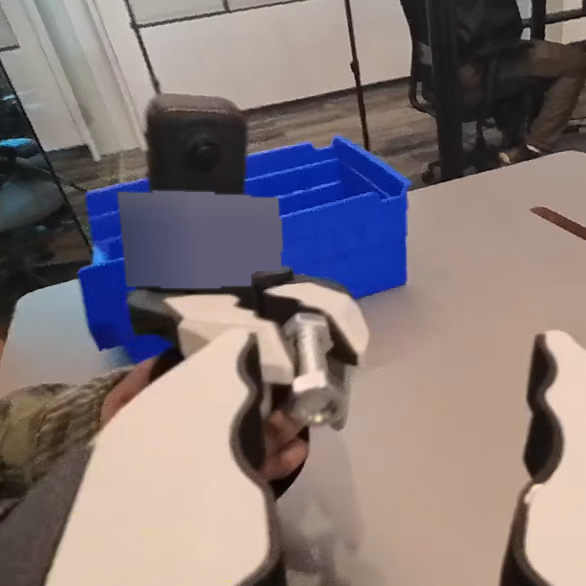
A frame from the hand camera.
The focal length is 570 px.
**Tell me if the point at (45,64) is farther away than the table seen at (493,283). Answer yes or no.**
Yes.

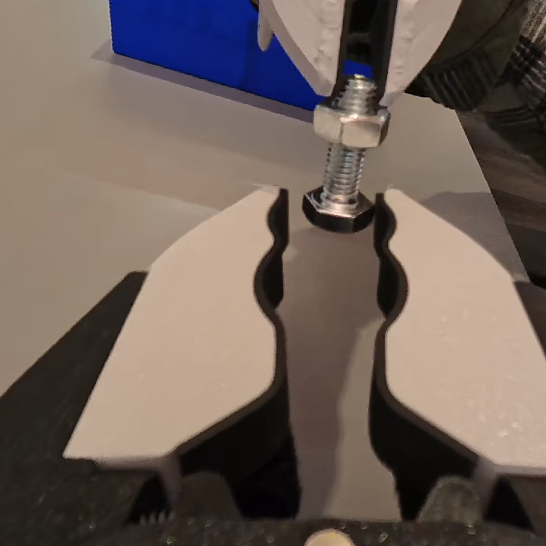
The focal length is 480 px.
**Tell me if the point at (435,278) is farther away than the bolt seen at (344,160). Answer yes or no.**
No.

